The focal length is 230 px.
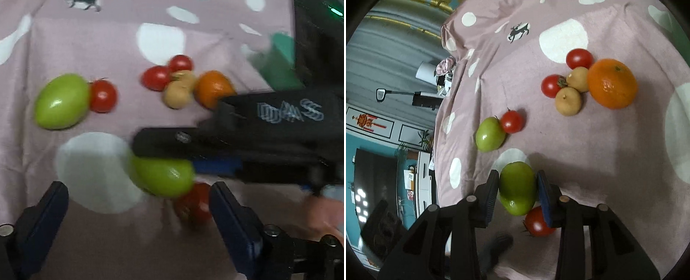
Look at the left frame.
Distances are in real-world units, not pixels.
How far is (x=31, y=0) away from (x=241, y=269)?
399 mm

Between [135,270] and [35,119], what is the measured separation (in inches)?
4.73

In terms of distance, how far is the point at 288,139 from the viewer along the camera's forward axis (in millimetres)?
67

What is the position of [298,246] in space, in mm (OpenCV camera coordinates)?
(51, 42, 72)

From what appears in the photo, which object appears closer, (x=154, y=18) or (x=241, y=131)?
(x=241, y=131)

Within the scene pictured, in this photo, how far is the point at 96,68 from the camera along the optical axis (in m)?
0.210

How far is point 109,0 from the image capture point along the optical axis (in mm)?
335

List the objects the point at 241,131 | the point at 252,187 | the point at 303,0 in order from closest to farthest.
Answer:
the point at 241,131, the point at 303,0, the point at 252,187

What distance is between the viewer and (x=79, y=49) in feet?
0.682

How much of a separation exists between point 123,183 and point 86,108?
0.203 feet

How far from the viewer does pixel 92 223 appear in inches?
4.92

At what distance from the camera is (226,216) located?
0.307ft

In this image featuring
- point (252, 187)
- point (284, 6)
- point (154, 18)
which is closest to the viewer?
point (252, 187)

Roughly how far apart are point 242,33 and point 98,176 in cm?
44.8

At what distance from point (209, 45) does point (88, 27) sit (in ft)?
0.548

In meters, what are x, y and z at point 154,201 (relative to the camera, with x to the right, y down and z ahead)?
(-0.012, 0.043, 0.154)

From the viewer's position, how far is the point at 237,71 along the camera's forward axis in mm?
282

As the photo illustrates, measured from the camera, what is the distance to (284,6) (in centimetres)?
56.0

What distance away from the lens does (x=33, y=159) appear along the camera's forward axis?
122 millimetres

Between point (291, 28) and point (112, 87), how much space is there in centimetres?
66.3

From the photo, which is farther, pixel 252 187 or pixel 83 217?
pixel 252 187

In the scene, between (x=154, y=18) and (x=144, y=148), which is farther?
(x=154, y=18)

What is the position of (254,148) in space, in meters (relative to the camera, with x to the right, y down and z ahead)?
(0.030, 0.003, 0.078)
